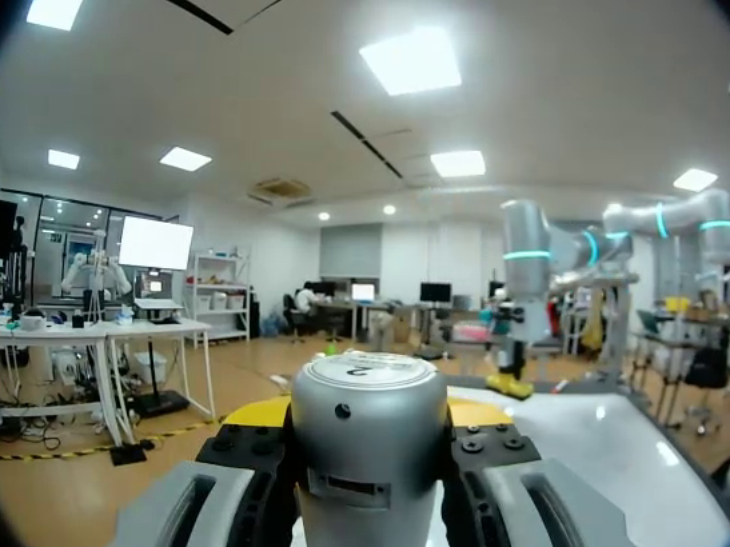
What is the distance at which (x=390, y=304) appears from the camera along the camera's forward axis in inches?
196.04

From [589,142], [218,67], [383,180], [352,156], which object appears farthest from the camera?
[383,180]

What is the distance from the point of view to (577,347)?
366.8cm

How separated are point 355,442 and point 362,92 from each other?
8.222 feet

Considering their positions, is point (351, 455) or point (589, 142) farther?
point (589, 142)

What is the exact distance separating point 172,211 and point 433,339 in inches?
211.63

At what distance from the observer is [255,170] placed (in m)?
3.552

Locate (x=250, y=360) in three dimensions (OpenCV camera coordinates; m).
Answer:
(-1.538, 1.159, 3.435)

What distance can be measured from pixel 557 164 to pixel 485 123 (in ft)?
4.310

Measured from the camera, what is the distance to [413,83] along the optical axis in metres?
1.756

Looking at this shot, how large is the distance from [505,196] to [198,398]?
4.679 metres

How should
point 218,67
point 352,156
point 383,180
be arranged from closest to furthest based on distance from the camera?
1. point 218,67
2. point 352,156
3. point 383,180

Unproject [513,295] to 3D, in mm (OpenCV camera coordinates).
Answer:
(299, 44, 516)

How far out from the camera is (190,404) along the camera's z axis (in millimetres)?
1855

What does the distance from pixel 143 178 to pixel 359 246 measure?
4.285 metres

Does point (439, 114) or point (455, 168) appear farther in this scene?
point (455, 168)

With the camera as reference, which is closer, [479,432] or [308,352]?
[479,432]

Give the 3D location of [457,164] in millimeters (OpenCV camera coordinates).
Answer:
(1144, -1369, 3231)

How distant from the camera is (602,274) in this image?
1521 millimetres

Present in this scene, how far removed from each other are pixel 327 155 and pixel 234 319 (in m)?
3.365

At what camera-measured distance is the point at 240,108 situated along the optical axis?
2.152 meters

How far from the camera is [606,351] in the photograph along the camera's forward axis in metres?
1.568

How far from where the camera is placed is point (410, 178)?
12.529 feet
